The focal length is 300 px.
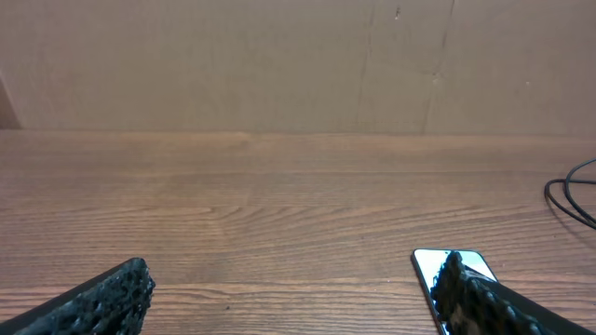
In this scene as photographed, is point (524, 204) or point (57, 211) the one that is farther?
point (524, 204)

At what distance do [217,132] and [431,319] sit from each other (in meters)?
0.489

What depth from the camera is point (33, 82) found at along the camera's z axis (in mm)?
558

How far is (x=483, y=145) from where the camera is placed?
602mm

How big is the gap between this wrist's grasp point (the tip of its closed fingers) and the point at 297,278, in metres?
0.222

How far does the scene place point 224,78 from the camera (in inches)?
22.58

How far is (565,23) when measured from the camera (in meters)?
0.560

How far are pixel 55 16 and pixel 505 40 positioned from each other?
0.807m

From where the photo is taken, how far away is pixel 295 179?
46.7cm

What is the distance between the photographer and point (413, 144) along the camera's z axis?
0.593 m

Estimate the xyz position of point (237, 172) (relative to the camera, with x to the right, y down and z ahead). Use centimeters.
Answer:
(-9.7, 0.7, 47.7)

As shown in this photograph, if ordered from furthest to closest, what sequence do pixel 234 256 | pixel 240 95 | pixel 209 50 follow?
pixel 240 95
pixel 209 50
pixel 234 256

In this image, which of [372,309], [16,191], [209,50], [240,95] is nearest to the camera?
[372,309]

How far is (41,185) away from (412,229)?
51.4 cm

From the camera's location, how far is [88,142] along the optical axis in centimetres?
55.3

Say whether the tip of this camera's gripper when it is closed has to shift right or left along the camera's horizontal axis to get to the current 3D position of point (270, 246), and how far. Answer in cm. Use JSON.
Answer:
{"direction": "left", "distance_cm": 3.1}

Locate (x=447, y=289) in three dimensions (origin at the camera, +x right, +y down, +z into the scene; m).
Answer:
(0.047, 0.038, 0.094)

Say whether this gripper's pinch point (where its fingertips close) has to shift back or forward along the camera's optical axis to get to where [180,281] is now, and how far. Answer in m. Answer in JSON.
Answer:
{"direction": "forward", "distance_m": 0.199}

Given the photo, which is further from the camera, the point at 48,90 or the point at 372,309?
the point at 48,90

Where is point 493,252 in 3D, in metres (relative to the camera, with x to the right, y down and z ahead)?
(0.223, 0.097, 0.344)

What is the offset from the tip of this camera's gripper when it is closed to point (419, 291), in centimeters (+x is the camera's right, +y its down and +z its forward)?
(11.9, 8.7, 19.9)

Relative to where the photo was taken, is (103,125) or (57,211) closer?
(57,211)

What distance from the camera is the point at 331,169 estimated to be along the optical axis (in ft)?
1.632

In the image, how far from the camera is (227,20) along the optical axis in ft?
1.727

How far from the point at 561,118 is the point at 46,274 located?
91.7 cm

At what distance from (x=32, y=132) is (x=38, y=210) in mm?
307

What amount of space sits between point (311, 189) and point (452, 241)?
19.4 cm
